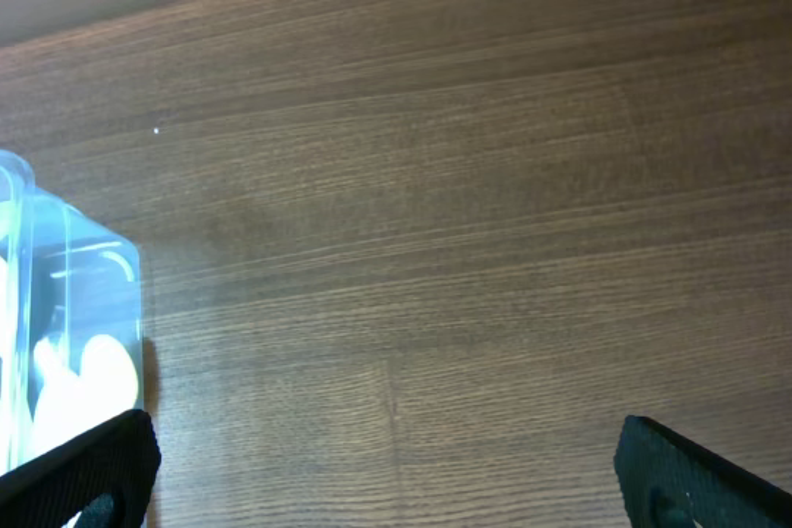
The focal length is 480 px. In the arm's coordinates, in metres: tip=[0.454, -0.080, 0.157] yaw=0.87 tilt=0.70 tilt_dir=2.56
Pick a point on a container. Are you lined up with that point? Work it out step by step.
Container: pixel (30, 272)
Going straight down, the gripper lands at: (415, 408)
Offset right in the picture ≈ -0.238 m
Offset up in the picture ≈ 0.076 m
Picture right, in the arm's axes = (cos(yaw), sin(yaw)) = (cos(0.87), sin(0.87)) = (0.645, 0.764)
Picture up, in the arm's axes = (-sin(yaw), cos(yaw)) = (-0.764, 0.645)
Move = offset right · picture right + offset up · picture up = -0.238 · (0.645, 0.764) + 0.076 · (-0.764, 0.645) = (-0.212, -0.133) m
Goal = tip + move = (0.454, -0.080) + (-0.212, -0.133) = (0.242, -0.213) m
Distance to move = √((-0.212)² + (-0.133)²) = 0.250 m
Lined up (within 0.02 m)? 0.250 ≥ 0.02, so no
